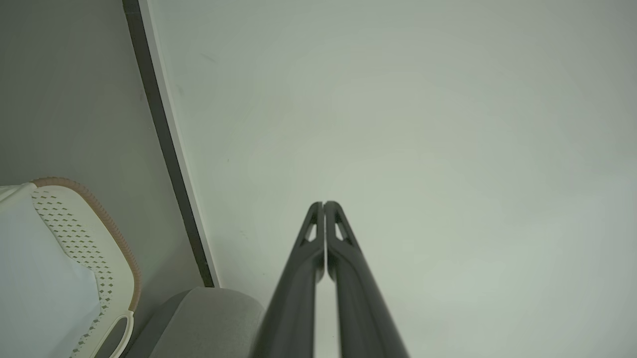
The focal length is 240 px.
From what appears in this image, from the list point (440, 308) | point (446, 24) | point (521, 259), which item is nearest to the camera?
point (446, 24)

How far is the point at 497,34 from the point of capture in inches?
21.81

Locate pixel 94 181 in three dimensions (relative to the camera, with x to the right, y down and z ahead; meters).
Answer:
(-0.490, -0.021, 0.508)

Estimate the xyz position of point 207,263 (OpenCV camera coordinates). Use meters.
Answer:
(-0.431, 0.283, 0.931)

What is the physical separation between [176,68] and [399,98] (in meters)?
0.594

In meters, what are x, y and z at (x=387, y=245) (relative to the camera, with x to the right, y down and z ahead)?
(0.249, 0.198, 0.873)

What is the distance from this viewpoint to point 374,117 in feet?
2.185

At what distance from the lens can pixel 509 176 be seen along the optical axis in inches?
28.24

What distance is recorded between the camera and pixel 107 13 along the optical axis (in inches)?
20.03

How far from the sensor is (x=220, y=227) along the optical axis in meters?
0.865

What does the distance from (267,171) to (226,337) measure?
460 mm

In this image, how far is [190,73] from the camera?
62.7 cm

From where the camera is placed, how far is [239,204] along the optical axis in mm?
813

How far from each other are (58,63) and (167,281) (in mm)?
640

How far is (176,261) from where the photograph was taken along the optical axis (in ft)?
2.668

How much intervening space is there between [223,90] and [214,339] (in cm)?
64.0

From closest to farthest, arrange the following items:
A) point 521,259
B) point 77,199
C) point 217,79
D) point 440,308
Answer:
point 77,199 → point 217,79 → point 521,259 → point 440,308

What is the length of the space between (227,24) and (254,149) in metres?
0.320

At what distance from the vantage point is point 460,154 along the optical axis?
2.291 ft

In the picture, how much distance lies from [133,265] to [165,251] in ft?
1.138

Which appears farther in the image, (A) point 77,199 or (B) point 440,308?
(B) point 440,308

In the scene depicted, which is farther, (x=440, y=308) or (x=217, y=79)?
(x=440, y=308)

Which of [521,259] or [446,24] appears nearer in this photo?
[446,24]
